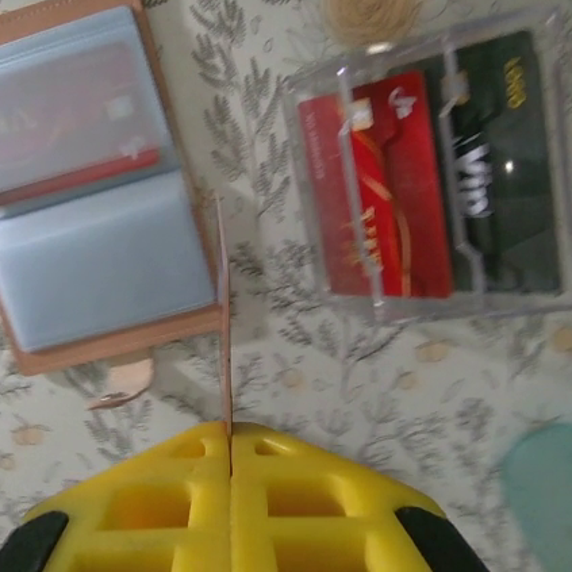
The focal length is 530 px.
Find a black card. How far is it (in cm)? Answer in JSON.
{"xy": [503, 180], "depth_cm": 18.7}
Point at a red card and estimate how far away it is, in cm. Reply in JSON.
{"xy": [49, 125], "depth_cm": 22.8}
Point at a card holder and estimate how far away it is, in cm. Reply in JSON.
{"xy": [70, 180], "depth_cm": 23.1}
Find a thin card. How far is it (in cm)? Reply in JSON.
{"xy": [223, 317], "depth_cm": 24.3}
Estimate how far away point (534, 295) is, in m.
0.19
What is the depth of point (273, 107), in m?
0.23
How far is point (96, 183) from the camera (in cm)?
23.3
